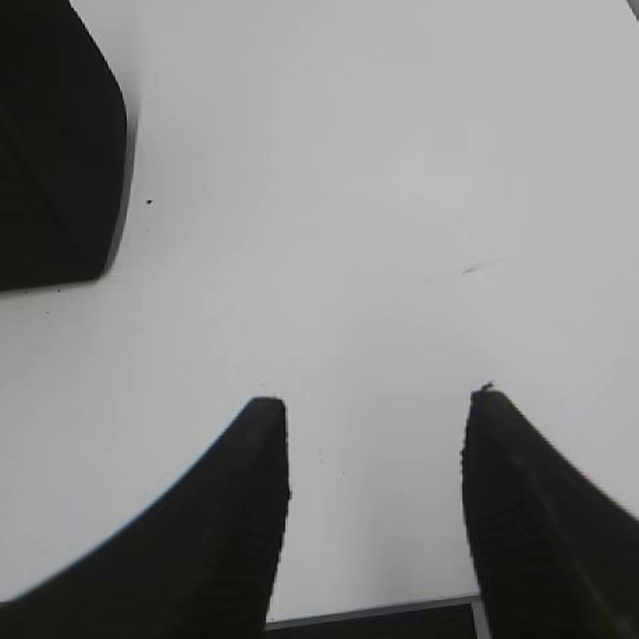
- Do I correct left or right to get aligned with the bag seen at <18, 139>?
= left
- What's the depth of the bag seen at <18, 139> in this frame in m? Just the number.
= 0.287
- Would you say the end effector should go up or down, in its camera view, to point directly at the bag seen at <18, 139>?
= up
